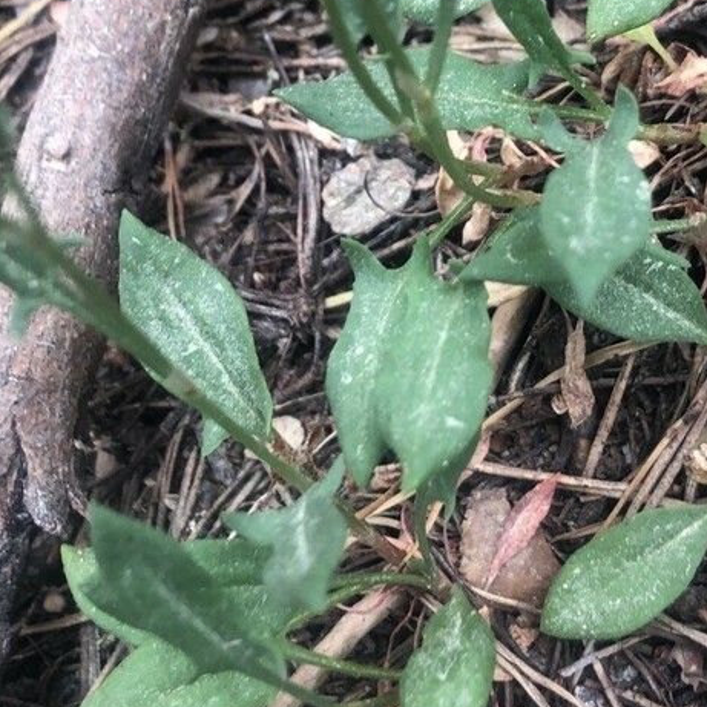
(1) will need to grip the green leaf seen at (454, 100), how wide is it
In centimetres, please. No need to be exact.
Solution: about 1 centimetre
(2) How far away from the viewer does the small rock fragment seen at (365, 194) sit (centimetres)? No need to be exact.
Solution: about 27 centimetres
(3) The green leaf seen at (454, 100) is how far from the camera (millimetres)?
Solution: about 237 millimetres
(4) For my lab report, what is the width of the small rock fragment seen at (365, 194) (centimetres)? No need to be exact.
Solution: about 1 centimetre
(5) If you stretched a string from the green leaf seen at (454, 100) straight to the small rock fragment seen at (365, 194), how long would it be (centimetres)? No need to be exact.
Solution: about 3 centimetres
